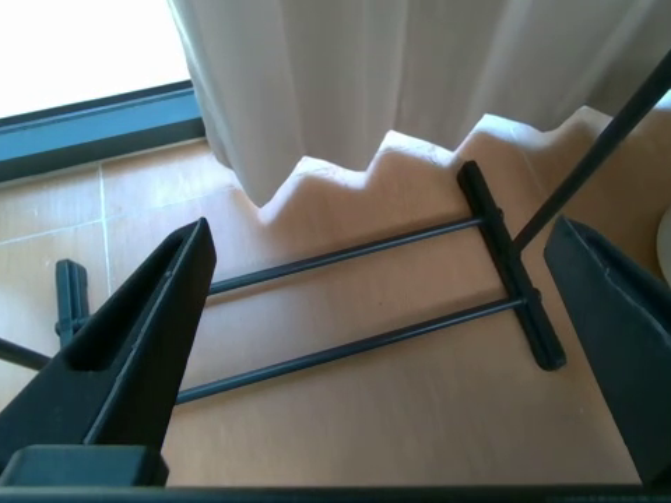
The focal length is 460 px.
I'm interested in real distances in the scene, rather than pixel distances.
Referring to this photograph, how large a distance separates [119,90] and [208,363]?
551 mm

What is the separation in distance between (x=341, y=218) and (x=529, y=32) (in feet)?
1.460

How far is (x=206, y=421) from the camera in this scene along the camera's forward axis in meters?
0.724

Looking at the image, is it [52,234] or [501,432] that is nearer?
[501,432]

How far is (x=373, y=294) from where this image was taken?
0.810 meters

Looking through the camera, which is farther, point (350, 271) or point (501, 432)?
point (350, 271)

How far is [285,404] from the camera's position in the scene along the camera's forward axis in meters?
0.735

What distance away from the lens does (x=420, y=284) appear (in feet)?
2.680

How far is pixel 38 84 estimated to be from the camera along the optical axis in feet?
2.765

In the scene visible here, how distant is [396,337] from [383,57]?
44.0 centimetres

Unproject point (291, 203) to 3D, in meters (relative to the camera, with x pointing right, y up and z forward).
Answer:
(-0.083, 0.093, 0.889)

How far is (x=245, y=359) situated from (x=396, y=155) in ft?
1.614

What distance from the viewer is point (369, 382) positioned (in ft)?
2.457

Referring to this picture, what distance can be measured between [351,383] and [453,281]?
0.840ft

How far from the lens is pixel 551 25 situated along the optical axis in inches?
28.17

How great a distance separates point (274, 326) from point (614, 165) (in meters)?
0.757

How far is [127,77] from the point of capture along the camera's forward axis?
87.4 cm

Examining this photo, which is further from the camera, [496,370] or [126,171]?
[126,171]

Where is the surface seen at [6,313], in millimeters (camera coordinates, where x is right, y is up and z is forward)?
(-558, -106, 795)

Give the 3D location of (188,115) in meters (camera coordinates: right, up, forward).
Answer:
(-0.283, 0.263, 0.894)

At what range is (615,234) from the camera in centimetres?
85.8
